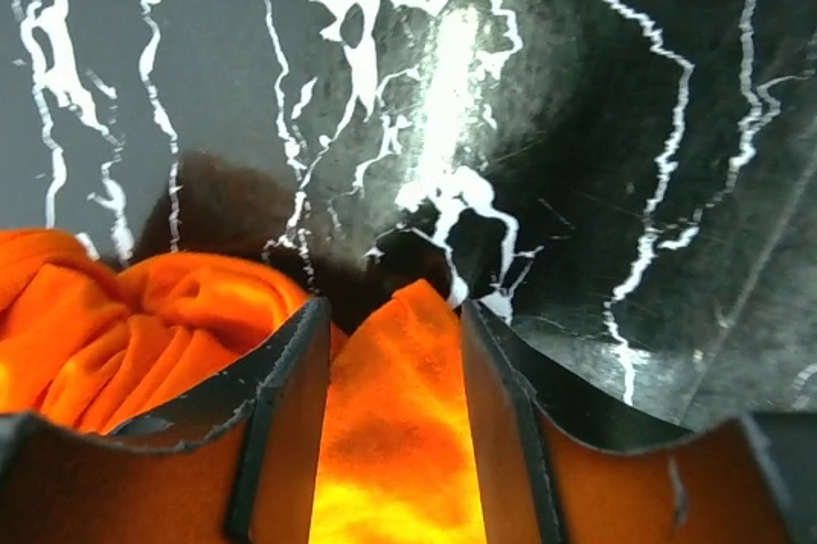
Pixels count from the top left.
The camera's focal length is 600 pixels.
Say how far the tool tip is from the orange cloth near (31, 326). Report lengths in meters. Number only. 0.091
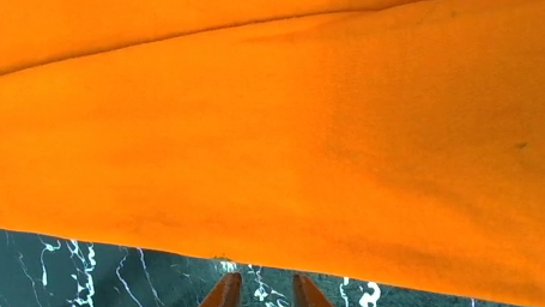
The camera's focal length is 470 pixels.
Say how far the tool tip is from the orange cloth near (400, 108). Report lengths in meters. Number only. 0.086
